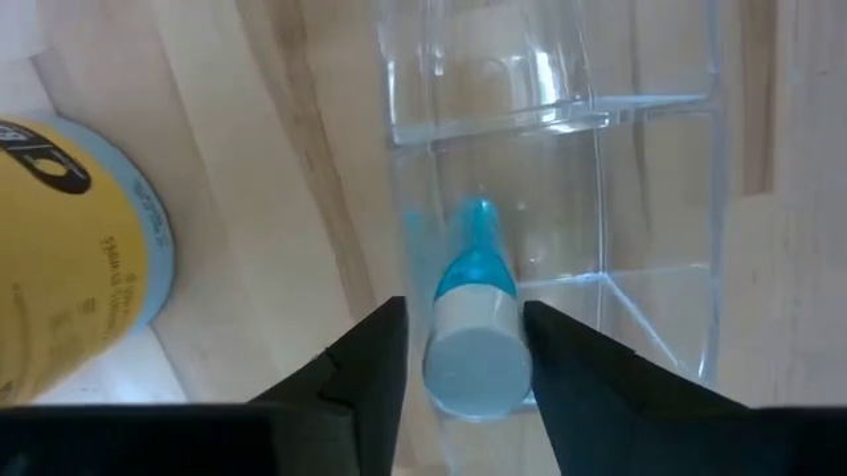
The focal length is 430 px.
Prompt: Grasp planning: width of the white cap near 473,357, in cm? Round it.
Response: Looks like 2 centimeters.

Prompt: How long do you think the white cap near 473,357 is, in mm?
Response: That's around 27 millimeters.

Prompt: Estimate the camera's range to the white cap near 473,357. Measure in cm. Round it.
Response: I'd estimate 8 centimeters.

